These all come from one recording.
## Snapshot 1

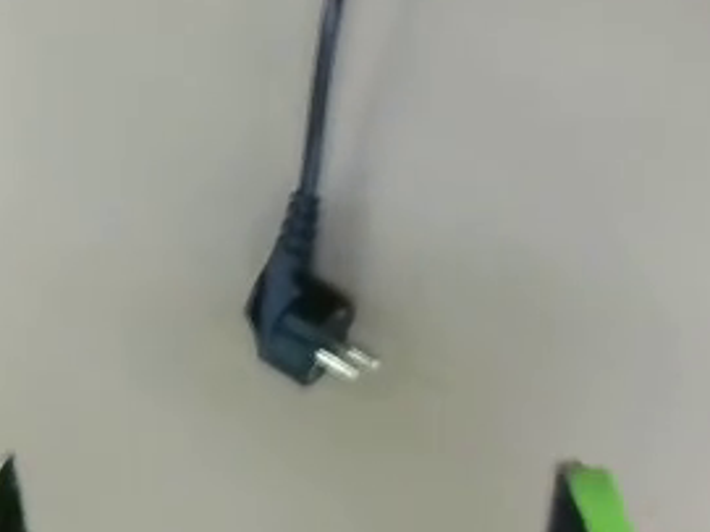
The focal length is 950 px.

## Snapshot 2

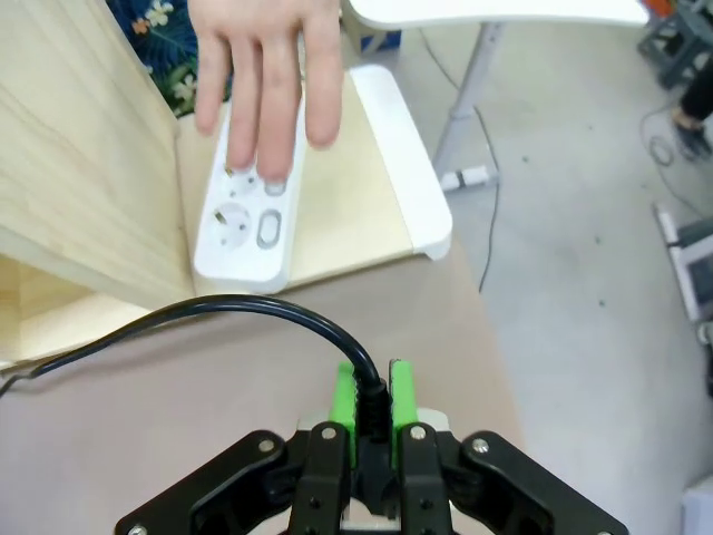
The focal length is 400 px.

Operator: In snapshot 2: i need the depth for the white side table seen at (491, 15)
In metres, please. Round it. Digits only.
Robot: 0.50
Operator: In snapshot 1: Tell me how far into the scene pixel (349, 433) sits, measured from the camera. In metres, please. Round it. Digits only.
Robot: 0.38
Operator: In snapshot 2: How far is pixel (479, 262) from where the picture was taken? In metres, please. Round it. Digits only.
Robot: 1.31
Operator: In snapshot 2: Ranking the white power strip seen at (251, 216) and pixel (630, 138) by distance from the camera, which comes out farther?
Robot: pixel (630, 138)
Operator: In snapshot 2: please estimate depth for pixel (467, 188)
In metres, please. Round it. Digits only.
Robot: 1.38
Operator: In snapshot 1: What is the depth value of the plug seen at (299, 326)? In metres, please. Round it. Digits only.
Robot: 0.34
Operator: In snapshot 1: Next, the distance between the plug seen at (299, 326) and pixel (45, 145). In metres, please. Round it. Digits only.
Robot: 0.14
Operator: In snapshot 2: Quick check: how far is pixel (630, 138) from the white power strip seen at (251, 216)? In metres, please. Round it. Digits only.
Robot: 1.88
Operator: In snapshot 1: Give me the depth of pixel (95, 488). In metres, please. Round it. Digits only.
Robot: 0.39
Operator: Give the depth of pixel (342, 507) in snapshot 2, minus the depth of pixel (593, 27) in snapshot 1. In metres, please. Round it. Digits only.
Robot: -0.27
